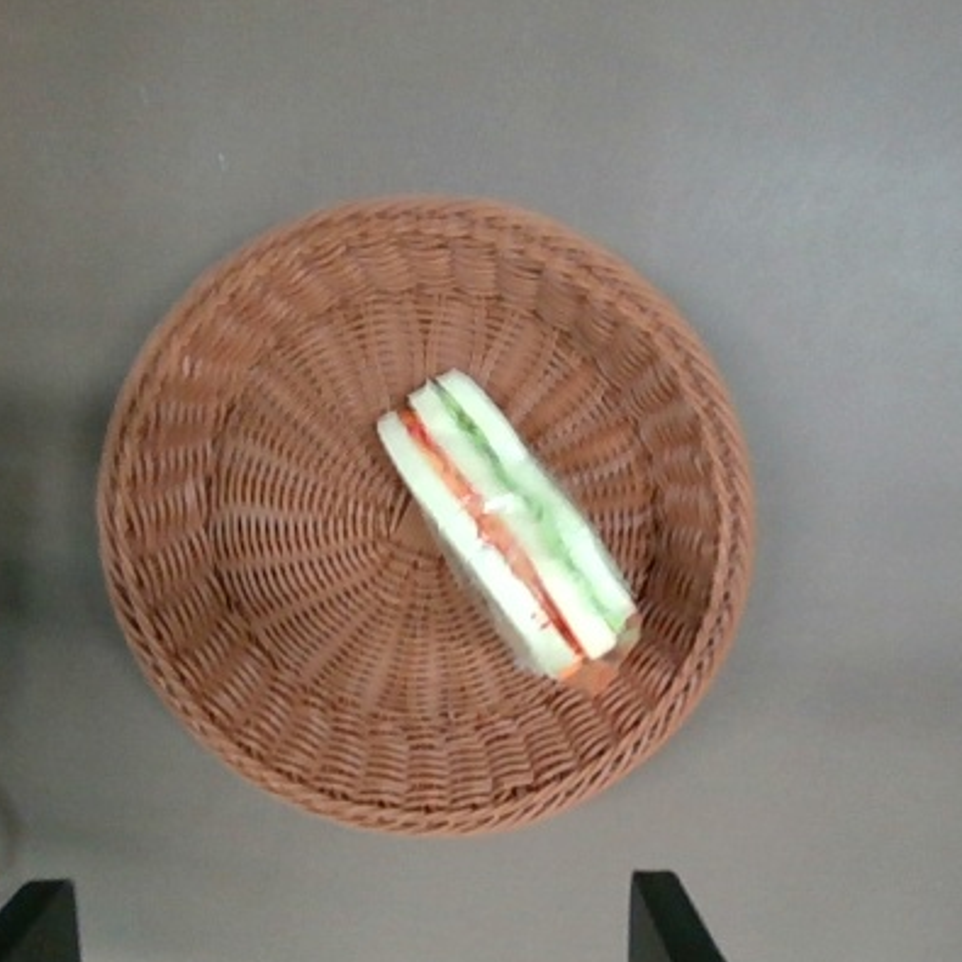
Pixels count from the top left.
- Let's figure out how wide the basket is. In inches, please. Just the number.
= 11
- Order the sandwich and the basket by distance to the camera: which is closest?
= sandwich
